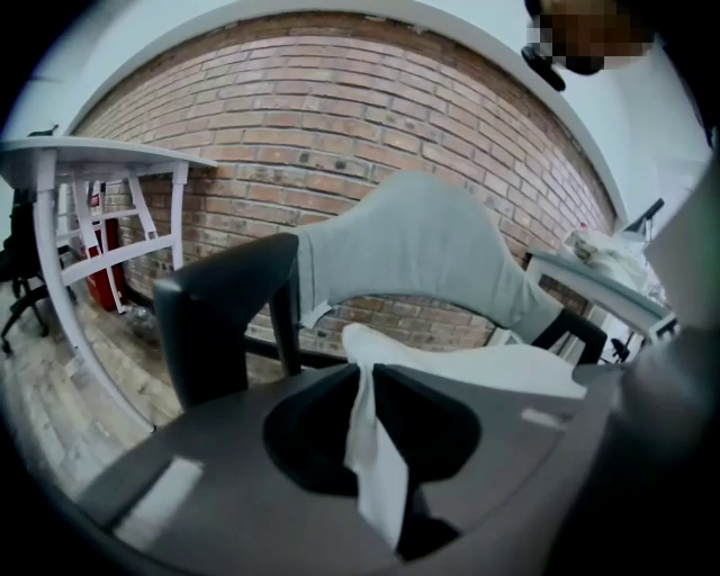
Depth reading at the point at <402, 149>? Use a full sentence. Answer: From the look of it, the point at <402, 149> is 417 millimetres from the camera.
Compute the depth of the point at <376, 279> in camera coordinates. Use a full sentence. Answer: The camera sees the point at <376, 279> at a depth of 301 millimetres.
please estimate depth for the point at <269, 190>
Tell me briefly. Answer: The point at <269, 190> is at a depth of 444 millimetres.
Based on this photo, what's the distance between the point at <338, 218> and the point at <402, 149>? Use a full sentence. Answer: The 3D distance between the point at <338, 218> and the point at <402, 149> comes to 404 millimetres.
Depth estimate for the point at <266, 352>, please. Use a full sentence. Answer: Looking through the camera, the point at <266, 352> is about 674 millimetres away.
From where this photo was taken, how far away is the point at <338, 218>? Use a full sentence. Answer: Looking through the camera, the point at <338, 218> is about 210 millimetres away.
